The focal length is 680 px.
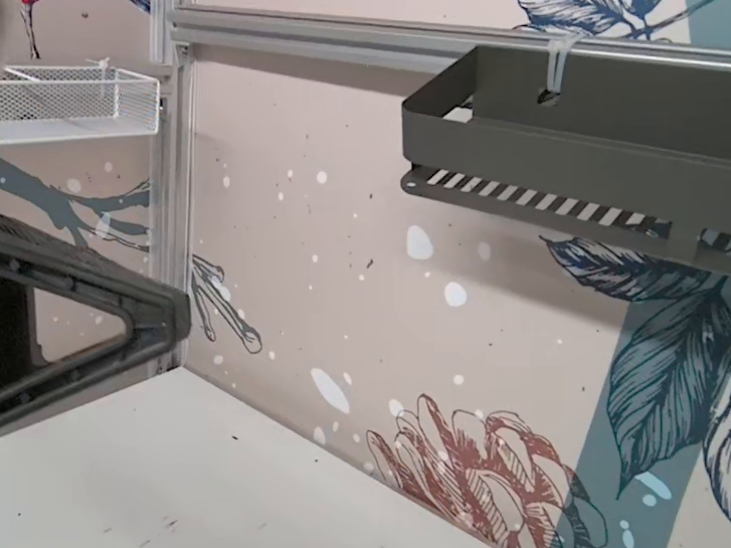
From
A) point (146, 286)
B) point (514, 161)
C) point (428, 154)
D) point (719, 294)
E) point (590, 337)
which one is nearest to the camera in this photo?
point (146, 286)

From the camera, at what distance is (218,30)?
773 millimetres

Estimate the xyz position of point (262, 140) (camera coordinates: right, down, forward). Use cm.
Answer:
(-12.6, -14.3, 80.5)

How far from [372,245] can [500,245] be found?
0.454 ft

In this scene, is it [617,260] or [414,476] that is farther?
[414,476]

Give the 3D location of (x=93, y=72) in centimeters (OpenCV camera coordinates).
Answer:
(-29.6, -20.2, 71.5)

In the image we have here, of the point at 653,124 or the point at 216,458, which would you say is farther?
the point at 216,458

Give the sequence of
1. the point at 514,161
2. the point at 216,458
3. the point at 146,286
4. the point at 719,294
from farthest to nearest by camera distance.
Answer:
the point at 216,458 > the point at 719,294 > the point at 514,161 > the point at 146,286

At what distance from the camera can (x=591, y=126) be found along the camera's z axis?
0.566 m

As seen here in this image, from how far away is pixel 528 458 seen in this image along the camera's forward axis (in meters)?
0.686

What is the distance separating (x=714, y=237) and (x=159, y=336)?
14.10 inches

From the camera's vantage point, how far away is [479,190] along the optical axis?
52.8 cm

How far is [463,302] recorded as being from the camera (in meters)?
0.703

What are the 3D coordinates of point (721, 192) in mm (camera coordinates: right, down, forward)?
(185, -37, 416)

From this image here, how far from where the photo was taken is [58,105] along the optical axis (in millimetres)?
682

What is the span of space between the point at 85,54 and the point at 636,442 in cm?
67.3

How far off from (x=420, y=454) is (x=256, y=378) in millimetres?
241

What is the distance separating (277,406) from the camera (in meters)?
0.858

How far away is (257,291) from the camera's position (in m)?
0.850

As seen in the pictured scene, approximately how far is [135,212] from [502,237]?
18.31 inches

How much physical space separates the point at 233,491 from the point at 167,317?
0.530 m

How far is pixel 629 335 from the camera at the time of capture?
2.050 feet

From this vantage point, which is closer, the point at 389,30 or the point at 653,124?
the point at 653,124
